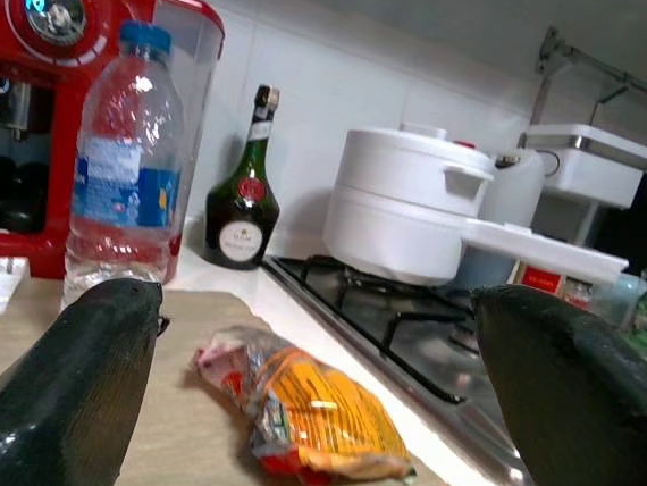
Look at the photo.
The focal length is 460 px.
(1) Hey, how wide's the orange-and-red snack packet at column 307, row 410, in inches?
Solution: Around 2.5 in
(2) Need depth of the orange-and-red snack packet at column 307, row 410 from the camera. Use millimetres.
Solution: Around 231 mm
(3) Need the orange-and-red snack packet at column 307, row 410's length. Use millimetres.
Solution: Around 144 mm
